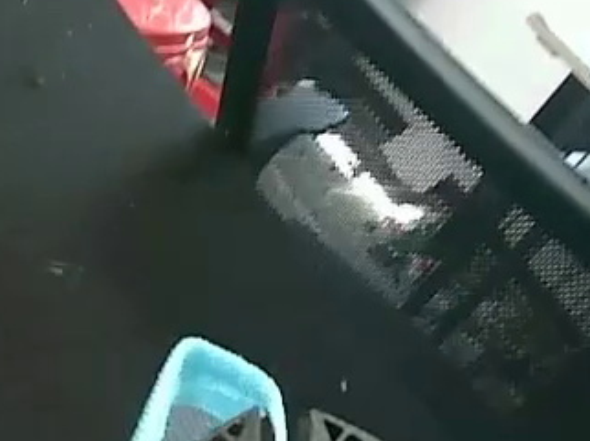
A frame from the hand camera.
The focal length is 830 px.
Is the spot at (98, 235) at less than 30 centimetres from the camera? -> No.
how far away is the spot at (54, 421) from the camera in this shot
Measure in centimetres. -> 40 centimetres.
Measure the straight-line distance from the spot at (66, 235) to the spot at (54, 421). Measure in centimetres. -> 13 centimetres.
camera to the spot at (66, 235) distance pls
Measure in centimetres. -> 50 centimetres.
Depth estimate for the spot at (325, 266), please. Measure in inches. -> 23 inches.
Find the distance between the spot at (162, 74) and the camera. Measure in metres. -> 0.67 metres.
